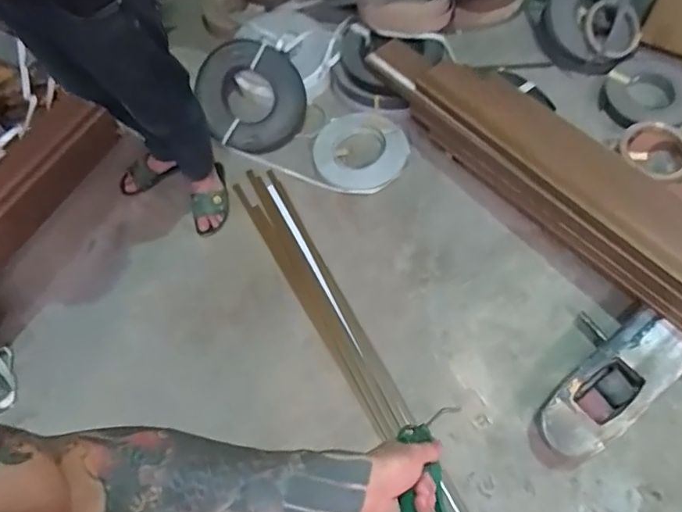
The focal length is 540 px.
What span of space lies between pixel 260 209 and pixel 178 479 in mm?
1208

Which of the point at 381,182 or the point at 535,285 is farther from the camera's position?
the point at 381,182

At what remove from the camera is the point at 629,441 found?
120.4cm

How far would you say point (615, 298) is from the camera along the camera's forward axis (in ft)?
4.29

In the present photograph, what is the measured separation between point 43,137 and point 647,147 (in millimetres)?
1547

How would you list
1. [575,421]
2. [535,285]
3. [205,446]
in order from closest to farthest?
[205,446], [575,421], [535,285]

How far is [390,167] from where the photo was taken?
154.4 centimetres

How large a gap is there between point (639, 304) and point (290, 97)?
1.14 m

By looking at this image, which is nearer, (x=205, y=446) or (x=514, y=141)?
(x=205, y=446)

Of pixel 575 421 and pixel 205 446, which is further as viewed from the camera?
pixel 575 421

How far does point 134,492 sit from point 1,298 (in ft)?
4.36

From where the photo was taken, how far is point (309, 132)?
1.63 metres

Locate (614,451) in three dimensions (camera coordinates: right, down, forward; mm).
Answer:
(629, 449, 1203)

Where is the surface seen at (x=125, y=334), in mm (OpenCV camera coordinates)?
(-549, 201, 1392)

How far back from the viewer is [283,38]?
1670 millimetres

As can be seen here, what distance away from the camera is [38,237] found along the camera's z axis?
151.4 centimetres

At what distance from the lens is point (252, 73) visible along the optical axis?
5.478 feet

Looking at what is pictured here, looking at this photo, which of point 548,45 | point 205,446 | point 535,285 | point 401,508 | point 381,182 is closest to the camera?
point 205,446

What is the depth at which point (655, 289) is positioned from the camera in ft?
4.11

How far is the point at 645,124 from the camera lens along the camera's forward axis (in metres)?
1.47

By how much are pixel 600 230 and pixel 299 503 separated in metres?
1.15

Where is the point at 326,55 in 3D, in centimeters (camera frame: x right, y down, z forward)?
(-4.5, -62.2, 165.9)

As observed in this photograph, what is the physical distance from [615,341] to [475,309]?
33.9 centimetres
